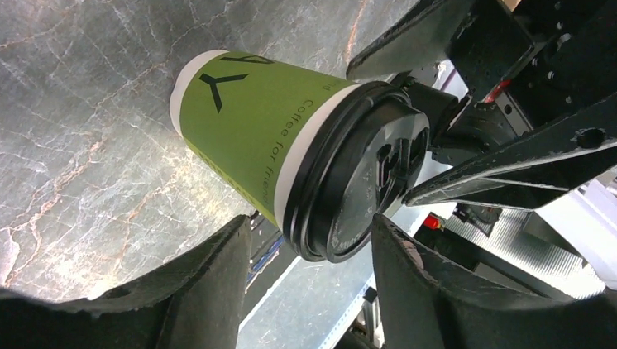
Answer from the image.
- the spot at pixel [269, 79] observed depth: 16 cm
- the spot at pixel [221, 86] camera range: 17 cm
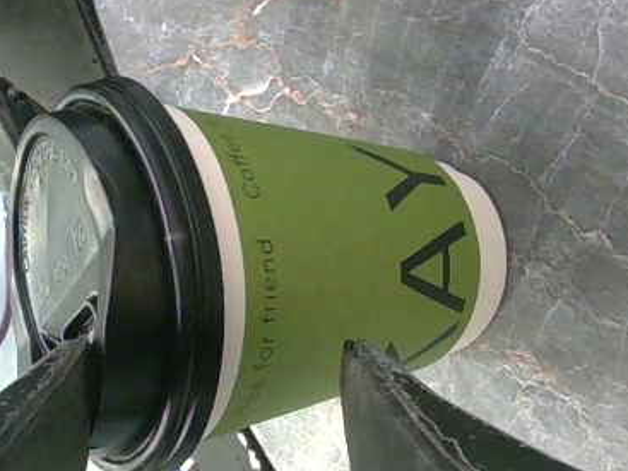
- the spot at pixel [47, 81] observed depth: 23 cm
- the spot at pixel [409, 235] camera range: 18 cm
